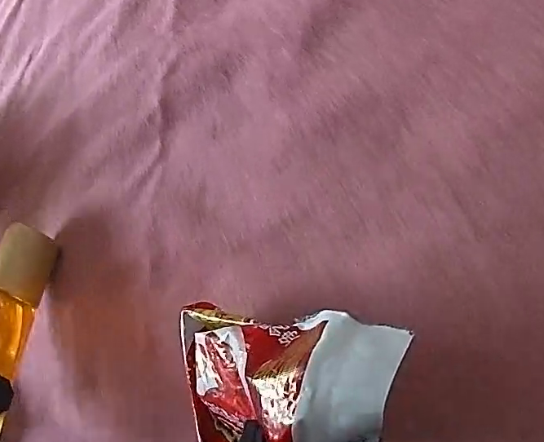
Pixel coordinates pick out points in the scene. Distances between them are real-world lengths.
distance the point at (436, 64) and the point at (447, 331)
Just about 0.090m.
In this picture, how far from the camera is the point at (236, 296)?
Around 0.179m.
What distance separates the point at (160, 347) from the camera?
Maybe 0.192m.
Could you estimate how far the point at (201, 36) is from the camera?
0.217m, roughly.
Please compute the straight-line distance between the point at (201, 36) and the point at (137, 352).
0.142m
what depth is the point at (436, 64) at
That's 0.160m.
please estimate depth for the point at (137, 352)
Close to 0.198m.
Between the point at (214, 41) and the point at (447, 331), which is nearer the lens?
The point at (447, 331) is closer to the camera.
